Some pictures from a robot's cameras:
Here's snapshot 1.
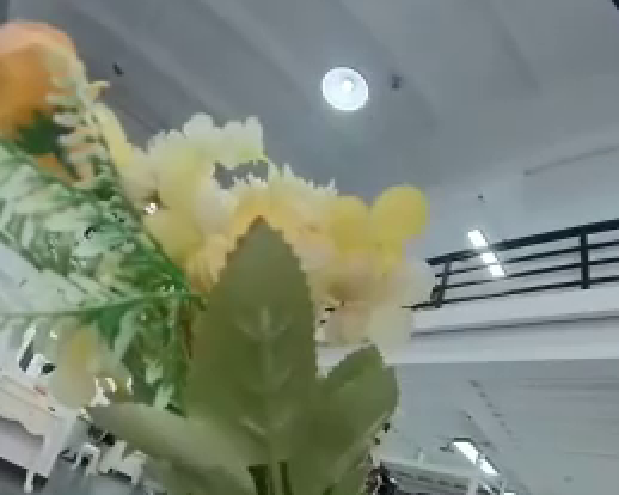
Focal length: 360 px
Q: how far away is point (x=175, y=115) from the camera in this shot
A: 5.73 m.
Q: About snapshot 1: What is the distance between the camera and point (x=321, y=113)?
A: 5.09 m.
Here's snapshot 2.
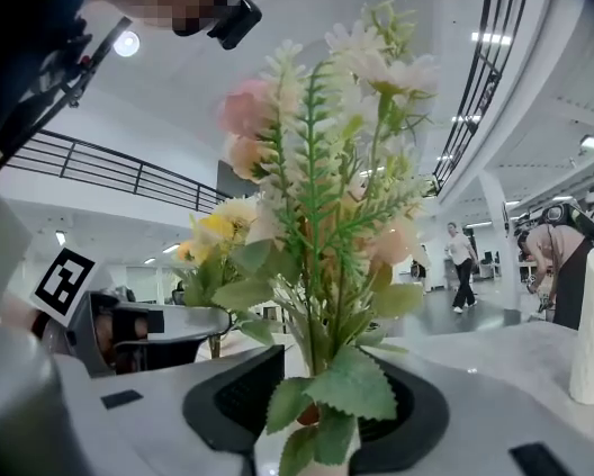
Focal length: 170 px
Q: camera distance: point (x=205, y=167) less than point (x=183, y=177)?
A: No.
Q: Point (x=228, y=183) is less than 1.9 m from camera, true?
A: No.
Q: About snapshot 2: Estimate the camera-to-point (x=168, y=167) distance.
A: 3.31 m.
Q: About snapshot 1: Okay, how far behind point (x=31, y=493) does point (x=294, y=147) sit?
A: 3.75 m.
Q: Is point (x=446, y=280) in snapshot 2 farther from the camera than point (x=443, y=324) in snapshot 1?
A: Yes.
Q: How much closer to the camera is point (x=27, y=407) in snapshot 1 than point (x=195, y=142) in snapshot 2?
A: 1.83 m.
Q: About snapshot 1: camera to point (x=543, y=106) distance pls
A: 3.76 m.
